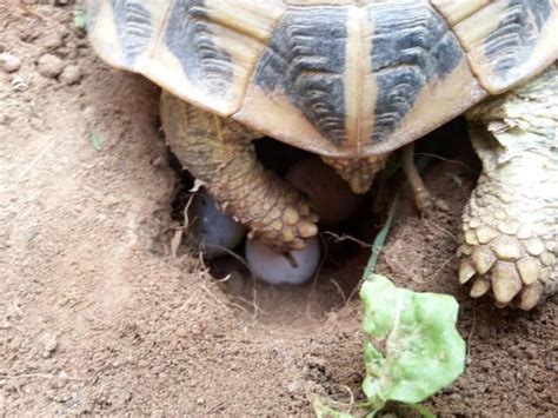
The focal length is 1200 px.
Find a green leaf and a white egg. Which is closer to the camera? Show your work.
Green leaf: at (409, 343), depth ≈ 39.4 cm
White egg: at (283, 263), depth ≈ 51.4 cm
Depths: 39.4 < 51.4
Closer: green leaf
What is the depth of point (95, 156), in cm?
46.7
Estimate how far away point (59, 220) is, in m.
0.45
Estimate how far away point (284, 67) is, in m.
0.41
